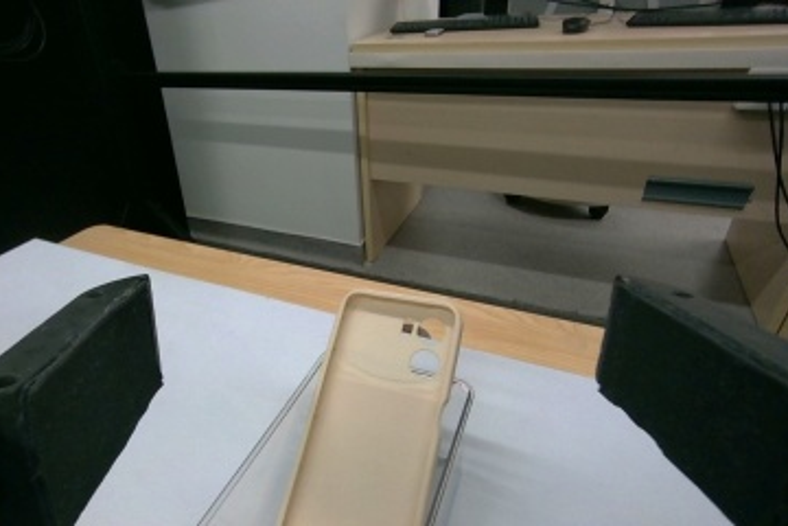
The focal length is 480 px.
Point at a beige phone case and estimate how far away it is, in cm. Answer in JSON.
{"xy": [362, 476], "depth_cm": 27.1}
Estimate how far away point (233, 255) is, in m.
0.634
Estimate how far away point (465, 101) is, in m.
1.319
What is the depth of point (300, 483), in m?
0.279
